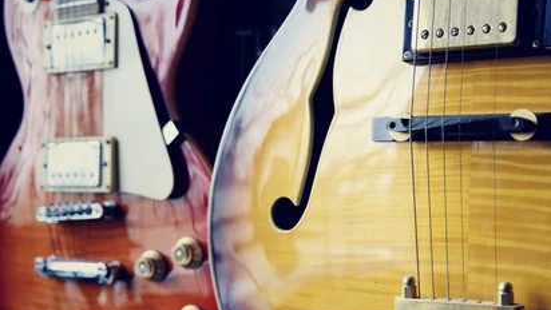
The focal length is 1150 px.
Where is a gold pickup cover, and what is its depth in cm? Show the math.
Position in the image: (466, 15)
Edge pixels: (412, 27), (518, 6)
Size in pixels = sqrt((518 - 412)^2 + (27 - 6)^2) = 108 px
Physical size ≈ 7.2 cm
Distance = focal length * physical size / size in pixels = 1150 * 7.2 / 108 = 76.7 cm
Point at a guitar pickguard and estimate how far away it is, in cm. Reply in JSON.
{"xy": [135, 116], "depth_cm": 95.7}
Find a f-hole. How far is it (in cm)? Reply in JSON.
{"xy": [321, 107], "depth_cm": 84.5}
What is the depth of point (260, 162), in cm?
84.6
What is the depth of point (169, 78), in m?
0.941
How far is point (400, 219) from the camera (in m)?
0.793
